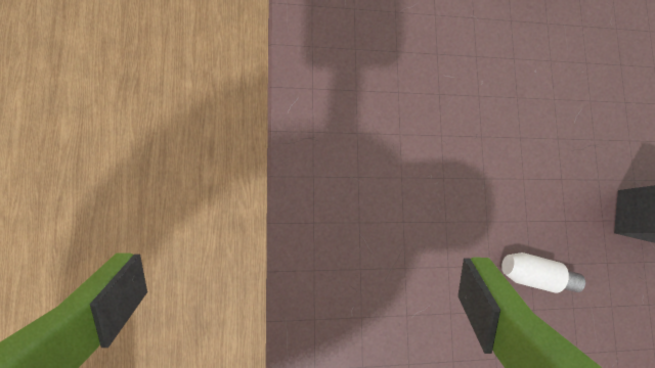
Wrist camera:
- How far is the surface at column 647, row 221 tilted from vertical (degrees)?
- 0°
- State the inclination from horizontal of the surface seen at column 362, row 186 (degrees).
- 0°
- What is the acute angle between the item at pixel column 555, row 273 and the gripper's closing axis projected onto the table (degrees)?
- 13°
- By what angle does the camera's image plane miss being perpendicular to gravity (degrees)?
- 12°
